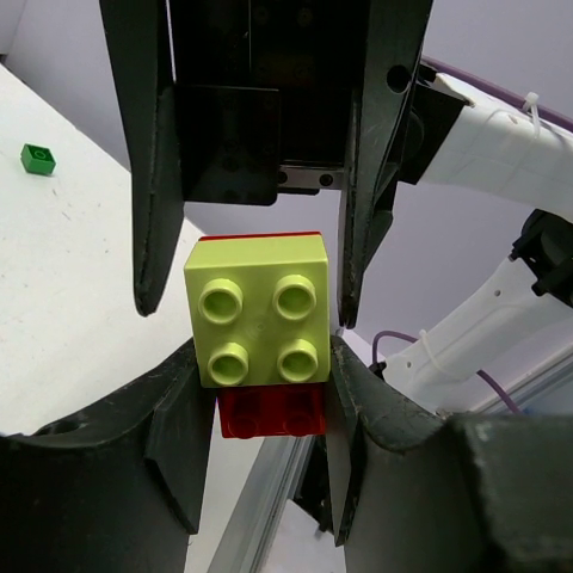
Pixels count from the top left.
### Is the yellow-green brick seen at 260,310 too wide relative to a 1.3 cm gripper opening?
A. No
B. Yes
B

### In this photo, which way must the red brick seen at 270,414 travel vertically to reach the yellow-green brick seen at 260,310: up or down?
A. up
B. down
A

